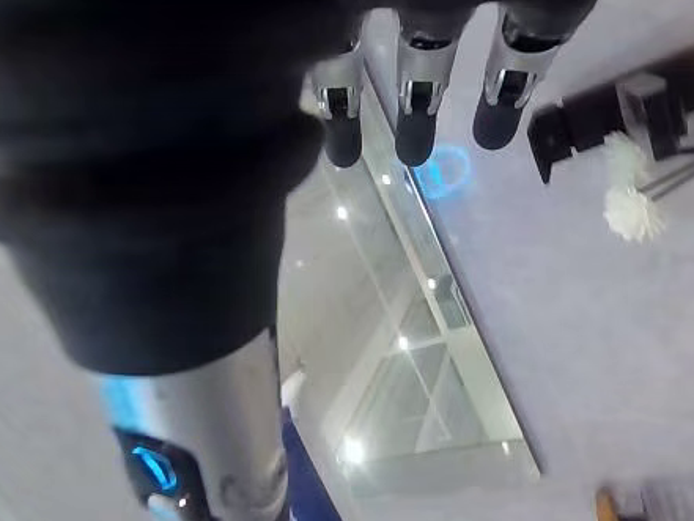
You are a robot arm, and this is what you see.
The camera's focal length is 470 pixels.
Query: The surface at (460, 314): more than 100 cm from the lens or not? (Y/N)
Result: N
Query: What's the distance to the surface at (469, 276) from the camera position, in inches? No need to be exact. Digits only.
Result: 22
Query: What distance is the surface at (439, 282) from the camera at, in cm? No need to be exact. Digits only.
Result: 58
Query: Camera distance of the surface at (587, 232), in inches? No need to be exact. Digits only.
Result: 20
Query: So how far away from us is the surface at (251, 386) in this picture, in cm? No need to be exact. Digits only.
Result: 6
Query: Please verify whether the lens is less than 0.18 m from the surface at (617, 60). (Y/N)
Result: N
